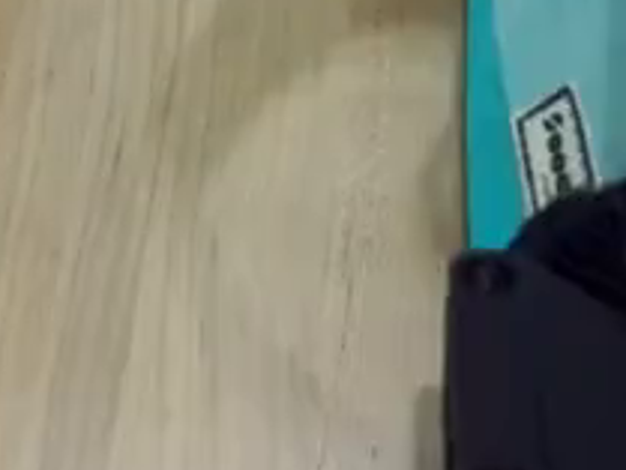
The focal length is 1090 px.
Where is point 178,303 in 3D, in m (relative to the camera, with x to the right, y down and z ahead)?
(-0.032, 0.016, 0.271)

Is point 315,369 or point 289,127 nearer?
point 315,369

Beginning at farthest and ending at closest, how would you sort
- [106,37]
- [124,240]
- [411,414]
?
[106,37] → [124,240] → [411,414]

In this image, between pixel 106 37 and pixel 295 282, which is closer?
pixel 295 282

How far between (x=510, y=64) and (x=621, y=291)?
7.0 centimetres

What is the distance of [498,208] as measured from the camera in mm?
217

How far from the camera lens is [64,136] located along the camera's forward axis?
291 millimetres

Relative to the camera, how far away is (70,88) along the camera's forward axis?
296 mm

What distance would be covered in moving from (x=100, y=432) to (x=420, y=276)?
8.2 cm

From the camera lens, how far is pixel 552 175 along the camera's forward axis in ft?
0.668

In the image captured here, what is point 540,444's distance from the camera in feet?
0.450

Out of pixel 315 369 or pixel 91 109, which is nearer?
pixel 315 369

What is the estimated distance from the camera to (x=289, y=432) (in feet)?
0.843

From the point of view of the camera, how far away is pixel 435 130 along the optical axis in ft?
0.920

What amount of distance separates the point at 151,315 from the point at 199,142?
0.047m

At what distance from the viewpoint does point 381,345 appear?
10.30 inches

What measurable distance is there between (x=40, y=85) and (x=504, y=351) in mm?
186

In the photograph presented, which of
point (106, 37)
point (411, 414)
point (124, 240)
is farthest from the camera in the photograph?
point (106, 37)

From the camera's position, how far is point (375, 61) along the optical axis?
0.951ft

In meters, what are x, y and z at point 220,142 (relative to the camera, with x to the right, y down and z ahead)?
(-0.024, -0.024, 0.286)

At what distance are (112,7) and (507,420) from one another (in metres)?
0.201

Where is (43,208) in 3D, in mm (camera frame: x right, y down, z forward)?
(-67, -7, 284)
